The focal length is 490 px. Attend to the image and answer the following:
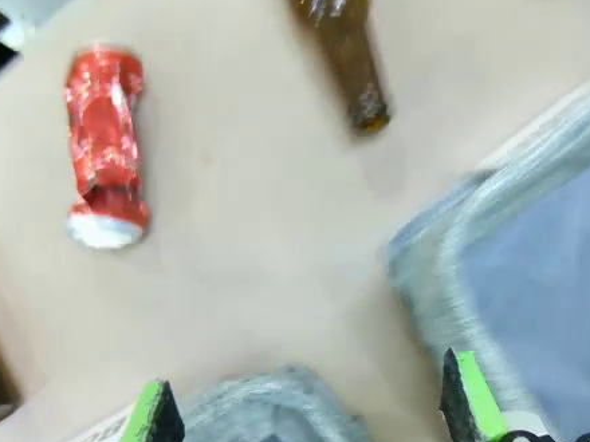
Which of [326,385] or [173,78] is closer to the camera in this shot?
[326,385]

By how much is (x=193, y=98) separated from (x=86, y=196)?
0.100 m

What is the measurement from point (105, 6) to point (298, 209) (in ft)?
0.759

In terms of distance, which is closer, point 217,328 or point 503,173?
point 503,173

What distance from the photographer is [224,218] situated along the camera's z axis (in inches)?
11.73

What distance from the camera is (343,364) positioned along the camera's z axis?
27.4cm

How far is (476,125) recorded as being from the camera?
0.969ft

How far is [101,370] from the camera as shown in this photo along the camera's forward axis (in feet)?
0.934

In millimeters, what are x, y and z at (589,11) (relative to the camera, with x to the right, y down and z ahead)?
(227, -165, 305)

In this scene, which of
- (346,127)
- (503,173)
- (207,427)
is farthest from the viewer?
(346,127)

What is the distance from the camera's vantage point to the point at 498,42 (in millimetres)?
305

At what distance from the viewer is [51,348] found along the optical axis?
0.953 ft

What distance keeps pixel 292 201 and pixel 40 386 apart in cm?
21.1

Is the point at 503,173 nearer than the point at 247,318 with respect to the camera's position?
Yes

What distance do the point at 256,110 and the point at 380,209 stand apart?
0.102m

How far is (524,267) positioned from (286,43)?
0.694 ft

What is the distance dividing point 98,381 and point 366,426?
0.171 metres

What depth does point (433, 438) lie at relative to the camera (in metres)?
0.260

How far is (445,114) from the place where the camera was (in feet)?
0.979

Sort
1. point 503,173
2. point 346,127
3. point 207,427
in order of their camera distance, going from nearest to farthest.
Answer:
1. point 503,173
2. point 207,427
3. point 346,127

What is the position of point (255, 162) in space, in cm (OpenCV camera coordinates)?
(-2.5, -3.7, 30.4)

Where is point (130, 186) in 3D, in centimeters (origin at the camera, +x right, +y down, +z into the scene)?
(-9.8, -2.1, 28.1)

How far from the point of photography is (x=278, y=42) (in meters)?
0.320
